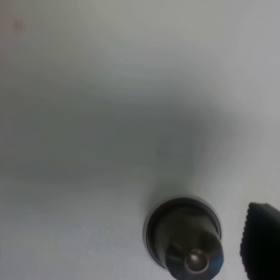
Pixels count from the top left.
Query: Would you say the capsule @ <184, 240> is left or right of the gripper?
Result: Right.
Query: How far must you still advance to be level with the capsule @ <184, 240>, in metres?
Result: About 0.012 m.
